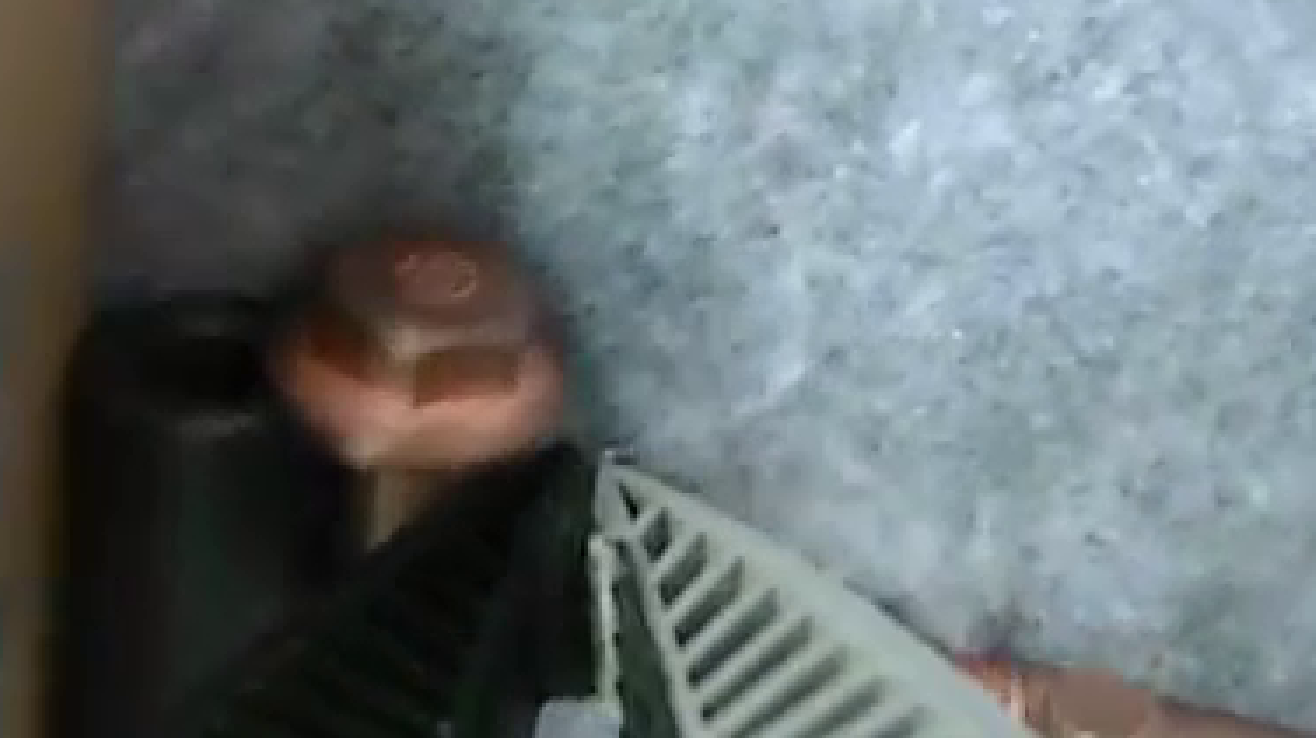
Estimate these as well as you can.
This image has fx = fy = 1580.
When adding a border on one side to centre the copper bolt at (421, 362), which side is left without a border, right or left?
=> right
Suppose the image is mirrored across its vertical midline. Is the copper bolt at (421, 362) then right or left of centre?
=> right
